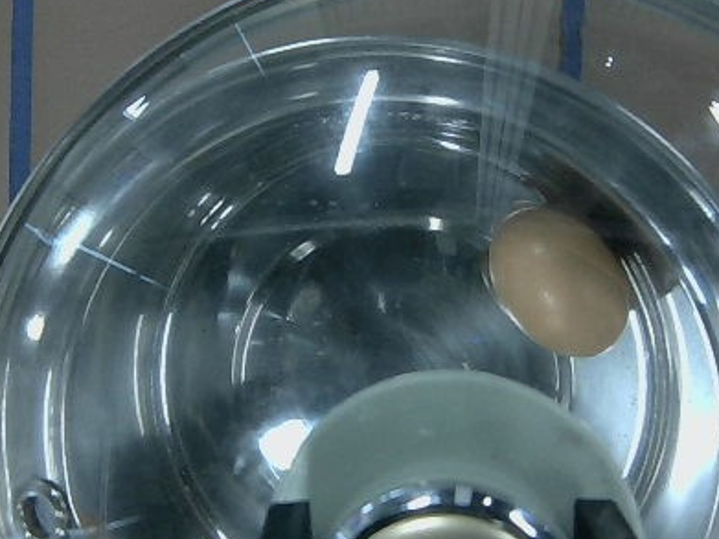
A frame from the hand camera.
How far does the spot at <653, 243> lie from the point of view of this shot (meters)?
0.257 meters
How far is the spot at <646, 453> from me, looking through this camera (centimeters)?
29.3 centimeters
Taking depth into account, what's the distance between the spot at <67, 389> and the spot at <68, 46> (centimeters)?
19.8 centimeters
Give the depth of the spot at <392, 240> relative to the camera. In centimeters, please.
30.5 centimeters
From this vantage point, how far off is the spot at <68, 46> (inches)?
15.0 inches
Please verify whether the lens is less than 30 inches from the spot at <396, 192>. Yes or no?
Yes
